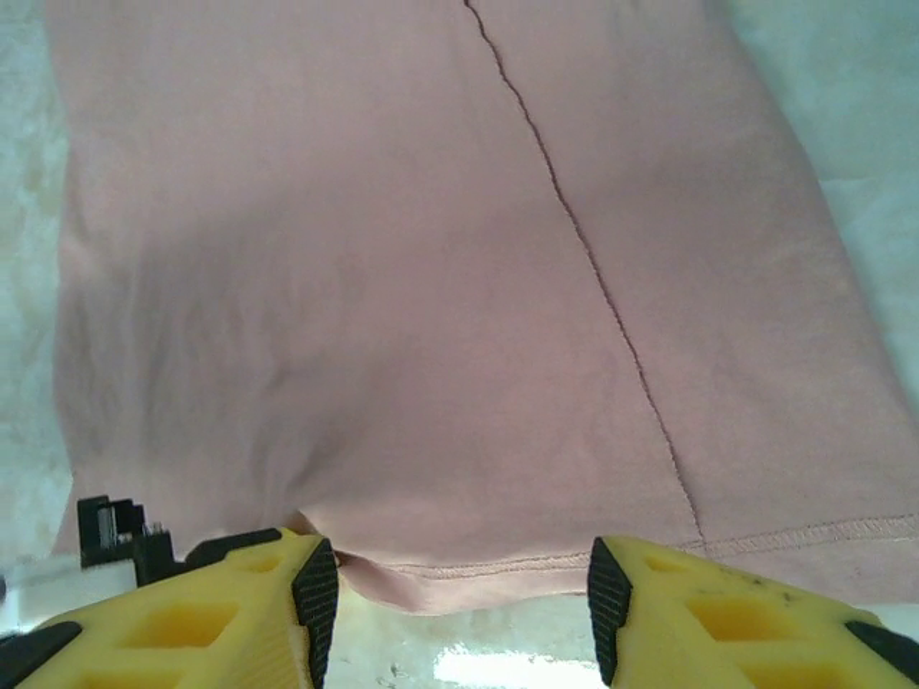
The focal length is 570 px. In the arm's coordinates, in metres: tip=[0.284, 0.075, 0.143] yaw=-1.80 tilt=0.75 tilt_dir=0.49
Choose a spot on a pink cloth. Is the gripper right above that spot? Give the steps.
Pink cloth: at (477, 286)
Spot straight below the gripper: (649, 472)
Offset right in the picture ~ -0.070 m
Offset up in the picture ~ 0.076 m
Picture right, in the arm's axes = (cos(yaw), sin(yaw)) = (cos(-1.80), sin(-1.80)) = (-0.227, -0.974)
Picture up, in the arm's axes = (-sin(yaw), cos(yaw)) = (0.974, -0.227)
Move = offset right * picture right + offset up * picture up = -0.070 * (-0.227, -0.974) + 0.076 * (0.974, -0.227) = (0.090, 0.051) m
Goal = tip + move = (0.284, 0.075) + (0.090, 0.051) = (0.374, 0.126) m
Distance to move = sqrt(0.090**2 + 0.051**2) = 0.103 m
Lined up (within 0.02 m)? 0.103 >= 0.02, so no
